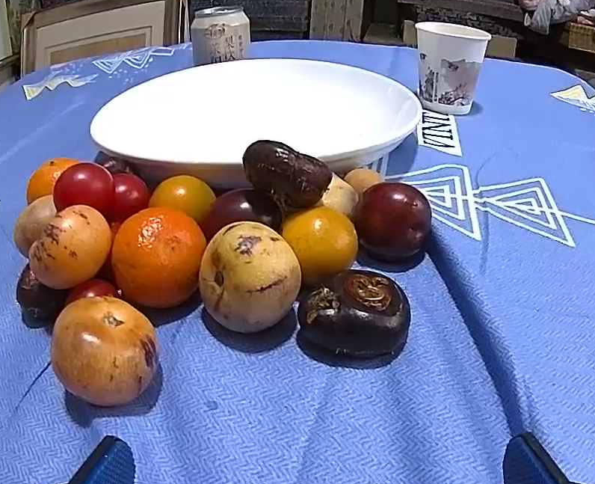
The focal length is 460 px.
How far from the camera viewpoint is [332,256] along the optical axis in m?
0.203

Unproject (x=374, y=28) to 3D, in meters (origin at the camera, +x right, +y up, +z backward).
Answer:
(0.247, 0.723, -1.419)

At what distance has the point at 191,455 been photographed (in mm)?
148

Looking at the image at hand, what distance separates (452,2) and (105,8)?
1083mm

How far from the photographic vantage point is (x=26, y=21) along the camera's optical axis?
4.363 ft

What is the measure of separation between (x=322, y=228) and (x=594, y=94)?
528 millimetres

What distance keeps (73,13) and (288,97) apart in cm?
134.1

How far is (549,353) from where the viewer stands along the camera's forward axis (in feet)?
0.581

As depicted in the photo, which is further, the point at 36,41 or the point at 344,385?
the point at 36,41

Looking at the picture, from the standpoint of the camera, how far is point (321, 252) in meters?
0.203

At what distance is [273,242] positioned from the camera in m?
0.184

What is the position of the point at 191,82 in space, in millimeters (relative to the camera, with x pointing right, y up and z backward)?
(-104, 159, -429)

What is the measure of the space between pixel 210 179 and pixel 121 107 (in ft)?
0.558

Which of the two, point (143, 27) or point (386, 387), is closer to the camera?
point (386, 387)

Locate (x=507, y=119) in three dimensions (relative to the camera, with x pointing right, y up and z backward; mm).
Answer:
(208, 130, -420)

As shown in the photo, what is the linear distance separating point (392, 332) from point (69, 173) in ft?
0.553

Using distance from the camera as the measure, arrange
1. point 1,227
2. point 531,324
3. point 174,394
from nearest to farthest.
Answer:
point 174,394, point 531,324, point 1,227

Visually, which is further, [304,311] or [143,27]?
[143,27]

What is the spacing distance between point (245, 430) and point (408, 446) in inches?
2.35

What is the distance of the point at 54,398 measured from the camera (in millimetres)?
168

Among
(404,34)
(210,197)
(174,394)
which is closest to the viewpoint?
(174,394)

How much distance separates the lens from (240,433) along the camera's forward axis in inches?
6.13

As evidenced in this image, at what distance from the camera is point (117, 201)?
0.228 metres
